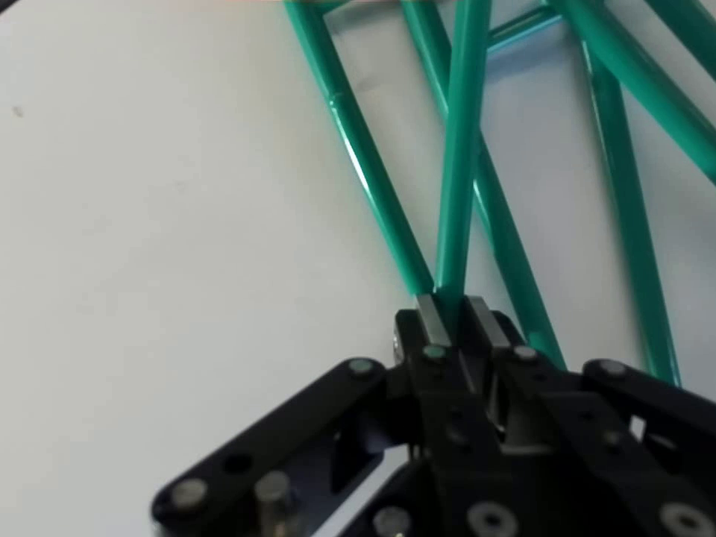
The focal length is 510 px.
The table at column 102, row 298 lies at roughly 7.0 inches from the camera.
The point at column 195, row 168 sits 6.4 inches from the camera.
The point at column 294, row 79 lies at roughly 6.1 inches from the camera.
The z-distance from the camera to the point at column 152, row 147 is 6.4 inches.
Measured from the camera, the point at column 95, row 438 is 7.7 inches away.
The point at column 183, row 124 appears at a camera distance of 6.3 inches.
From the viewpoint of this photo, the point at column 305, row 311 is 7.0 inches away.
